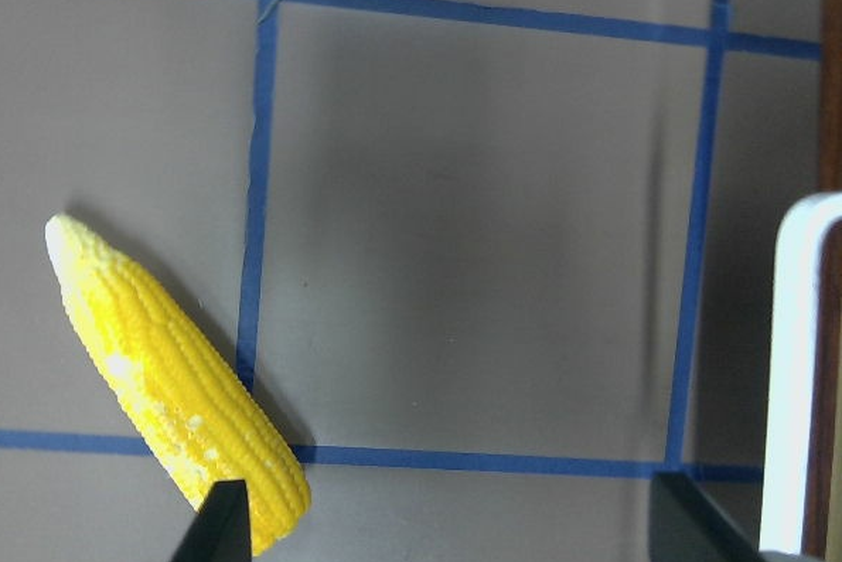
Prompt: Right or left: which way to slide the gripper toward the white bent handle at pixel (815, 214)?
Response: Right

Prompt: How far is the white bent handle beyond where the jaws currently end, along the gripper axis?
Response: Around 6 cm

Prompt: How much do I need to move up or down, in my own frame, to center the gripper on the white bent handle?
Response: Up by 6 cm

